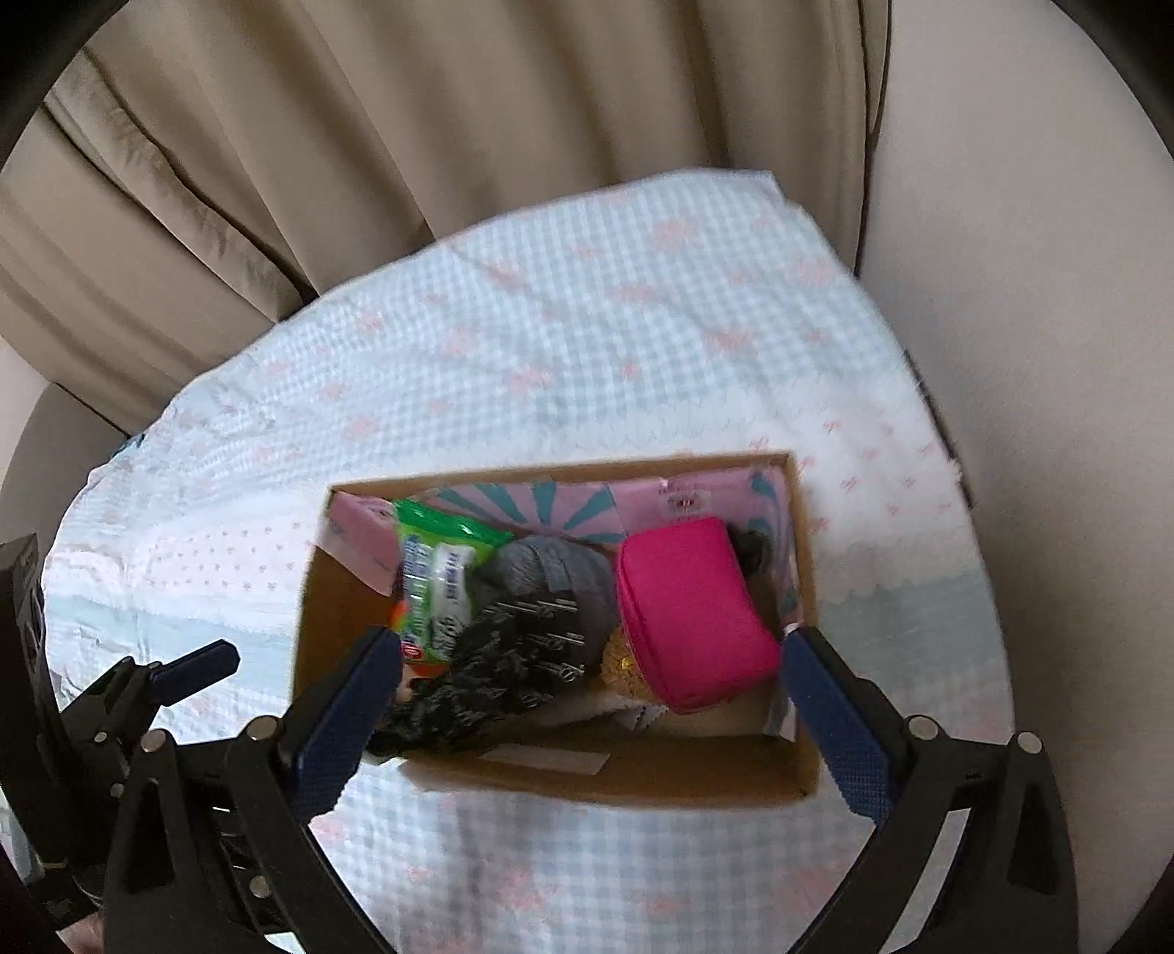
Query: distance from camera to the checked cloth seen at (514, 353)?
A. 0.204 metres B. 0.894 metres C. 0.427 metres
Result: C
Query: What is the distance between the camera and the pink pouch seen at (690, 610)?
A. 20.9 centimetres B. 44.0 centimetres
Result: A
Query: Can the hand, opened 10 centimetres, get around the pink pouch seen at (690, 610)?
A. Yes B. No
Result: A
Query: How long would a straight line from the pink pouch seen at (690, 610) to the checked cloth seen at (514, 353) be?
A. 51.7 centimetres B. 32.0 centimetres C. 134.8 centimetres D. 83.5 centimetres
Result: B
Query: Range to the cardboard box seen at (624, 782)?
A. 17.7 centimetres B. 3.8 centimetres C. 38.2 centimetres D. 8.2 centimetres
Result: A
